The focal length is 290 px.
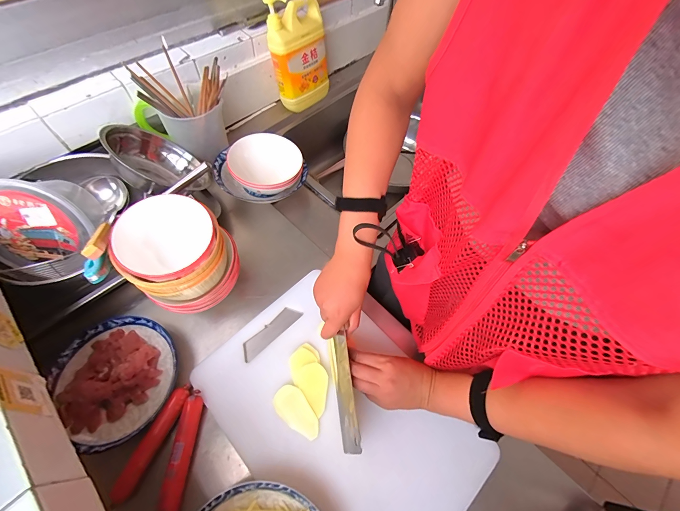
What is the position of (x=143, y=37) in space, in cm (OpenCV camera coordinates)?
(-40.3, -44.7, 60.6)

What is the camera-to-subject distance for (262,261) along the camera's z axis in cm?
61.5

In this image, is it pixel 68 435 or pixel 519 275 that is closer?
pixel 519 275

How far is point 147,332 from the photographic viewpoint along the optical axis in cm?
51.7

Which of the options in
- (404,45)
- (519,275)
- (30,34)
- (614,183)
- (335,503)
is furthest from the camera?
(30,34)

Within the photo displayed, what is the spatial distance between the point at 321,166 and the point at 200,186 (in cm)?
49.1

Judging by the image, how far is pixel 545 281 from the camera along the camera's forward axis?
0.256m

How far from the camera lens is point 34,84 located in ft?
1.758

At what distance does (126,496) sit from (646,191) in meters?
0.667

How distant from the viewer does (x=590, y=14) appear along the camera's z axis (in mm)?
164

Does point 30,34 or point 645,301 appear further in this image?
point 30,34

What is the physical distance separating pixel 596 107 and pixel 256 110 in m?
0.817

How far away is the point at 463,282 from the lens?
34.9 centimetres

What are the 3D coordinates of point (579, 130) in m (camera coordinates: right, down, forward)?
(0.139, -0.072, 0.171)

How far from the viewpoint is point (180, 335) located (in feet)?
1.764

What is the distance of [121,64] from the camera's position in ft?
1.982

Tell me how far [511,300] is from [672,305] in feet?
0.394

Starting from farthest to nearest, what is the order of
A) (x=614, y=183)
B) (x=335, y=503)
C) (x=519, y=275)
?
(x=335, y=503) > (x=519, y=275) > (x=614, y=183)

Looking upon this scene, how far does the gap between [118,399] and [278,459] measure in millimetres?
267

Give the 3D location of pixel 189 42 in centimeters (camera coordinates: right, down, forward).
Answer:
(-33.8, -47.8, 66.3)

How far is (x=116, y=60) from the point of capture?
0.595 m

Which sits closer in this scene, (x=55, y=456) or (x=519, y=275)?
(x=519, y=275)

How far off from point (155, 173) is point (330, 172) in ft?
1.733
